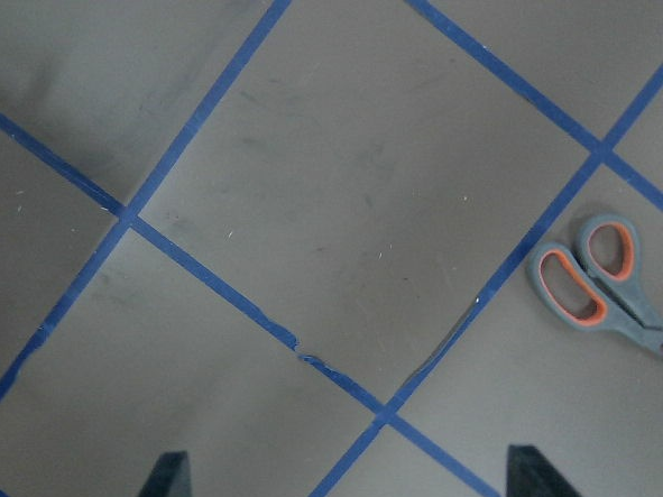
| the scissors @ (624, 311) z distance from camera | 36.1 cm. |
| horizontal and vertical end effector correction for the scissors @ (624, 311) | Right 20.7 cm, then up 0.9 cm. |
